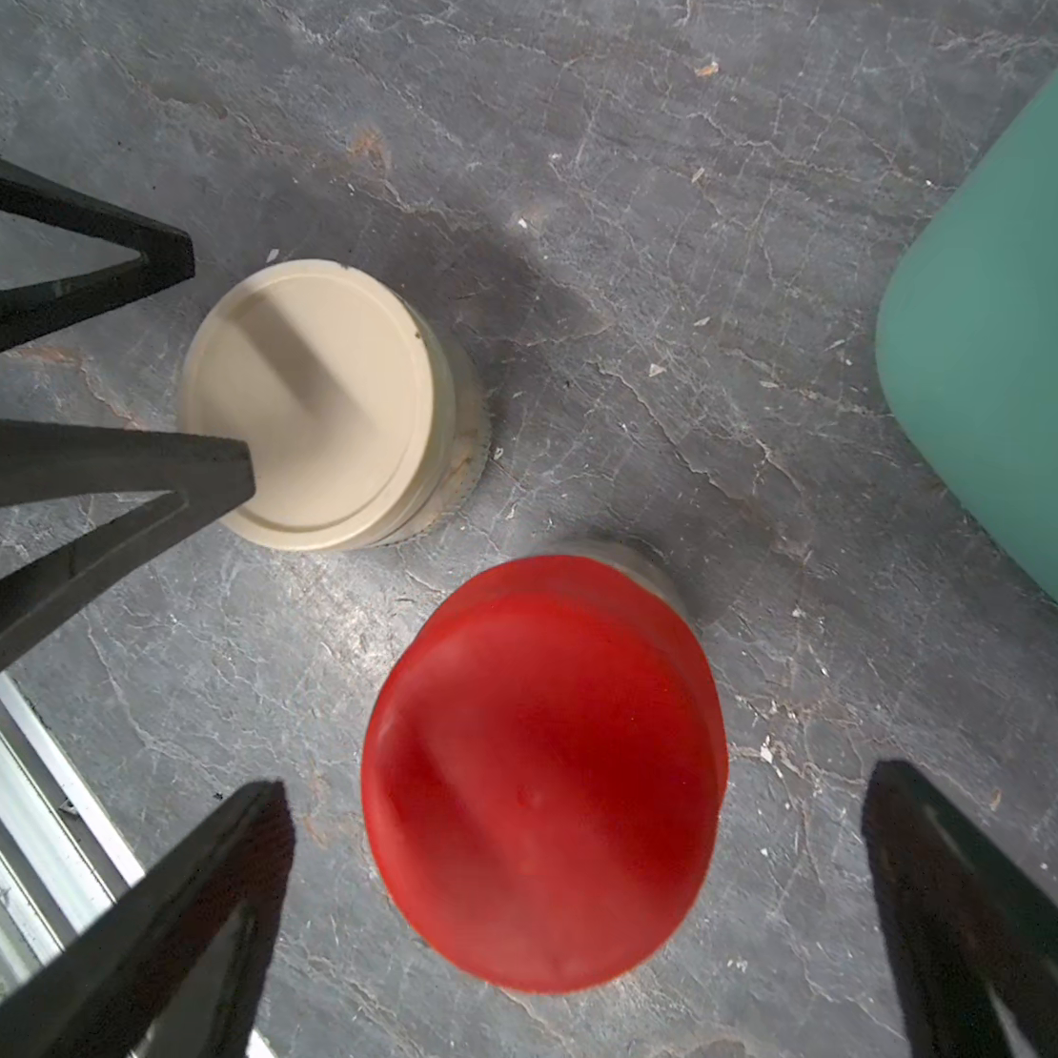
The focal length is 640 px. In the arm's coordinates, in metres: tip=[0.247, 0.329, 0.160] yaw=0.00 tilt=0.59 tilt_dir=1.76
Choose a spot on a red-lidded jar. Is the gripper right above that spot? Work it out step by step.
Red-lidded jar: pixel (545, 765)
Spot straight below the gripper: (577, 795)
Error right in the image ~ -0.005 m
Error up in the image ~ 0.004 m
Image right, in the arm's axes = (cos(yaw), sin(yaw)) = (cos(0.00), sin(0.00)) = (1.000, 0.000)
Image up, in the arm's axes = (-sin(yaw), cos(yaw)) = (0.000, 1.000)
Move = error right * image right + error up * image up = -0.005 * (1.000, 0.000) + 0.004 * (0.000, 1.000) = (-0.005, 0.004) m
New position = tip + move = (0.247, 0.329) + (-0.005, 0.004) = (0.242, 0.333) m
Length of the move = sqrt((-0.005)**2 + 0.004**2) = 0.006 m
Lined up (within 0.02 m)? 0.006 < 0.02, so yes
